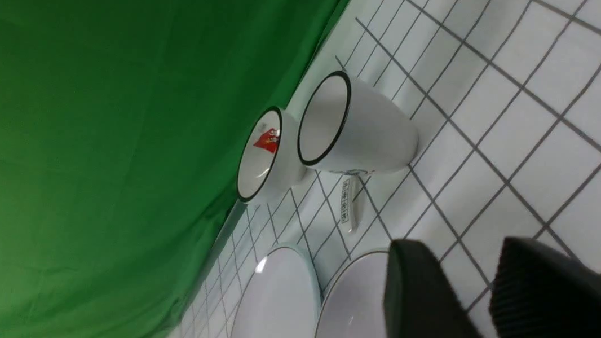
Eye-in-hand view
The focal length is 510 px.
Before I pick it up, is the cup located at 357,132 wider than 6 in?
No.
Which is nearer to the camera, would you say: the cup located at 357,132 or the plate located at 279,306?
The cup.
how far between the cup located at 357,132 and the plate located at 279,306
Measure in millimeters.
240 mm.
